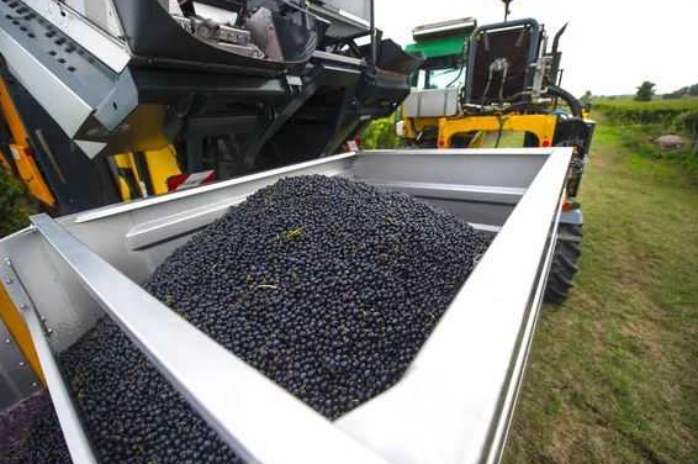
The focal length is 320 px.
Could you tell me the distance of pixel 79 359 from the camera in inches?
44.2

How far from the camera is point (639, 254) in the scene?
3.59 metres

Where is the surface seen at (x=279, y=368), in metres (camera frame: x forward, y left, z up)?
(0.91, 0.20, -0.39)

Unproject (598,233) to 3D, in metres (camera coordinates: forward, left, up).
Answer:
(4.13, -3.12, -0.03)

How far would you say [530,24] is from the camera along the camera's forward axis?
12.0 feet

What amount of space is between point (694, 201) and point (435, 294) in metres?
6.90

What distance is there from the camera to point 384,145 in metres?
7.17

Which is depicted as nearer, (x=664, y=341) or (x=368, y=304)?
(x=368, y=304)

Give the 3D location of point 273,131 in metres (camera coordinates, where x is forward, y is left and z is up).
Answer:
(2.32, 0.55, 0.72)

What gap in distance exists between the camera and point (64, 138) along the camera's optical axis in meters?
2.55

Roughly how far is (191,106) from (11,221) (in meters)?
2.51

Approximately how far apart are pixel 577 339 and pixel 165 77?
9.71 ft

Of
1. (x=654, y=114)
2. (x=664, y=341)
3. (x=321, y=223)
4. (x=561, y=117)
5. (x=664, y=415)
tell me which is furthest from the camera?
(x=654, y=114)

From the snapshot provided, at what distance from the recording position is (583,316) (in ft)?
8.40

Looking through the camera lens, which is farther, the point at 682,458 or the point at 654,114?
the point at 654,114

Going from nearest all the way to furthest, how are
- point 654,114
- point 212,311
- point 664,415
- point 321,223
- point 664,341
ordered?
point 212,311, point 321,223, point 664,415, point 664,341, point 654,114

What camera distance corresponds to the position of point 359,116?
9.79 feet

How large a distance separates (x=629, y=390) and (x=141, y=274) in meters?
2.71

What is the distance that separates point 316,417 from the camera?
307 millimetres

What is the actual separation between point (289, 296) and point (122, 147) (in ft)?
4.47

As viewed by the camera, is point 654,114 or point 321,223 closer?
point 321,223

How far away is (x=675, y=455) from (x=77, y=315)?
2743 mm

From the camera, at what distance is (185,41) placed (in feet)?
4.24
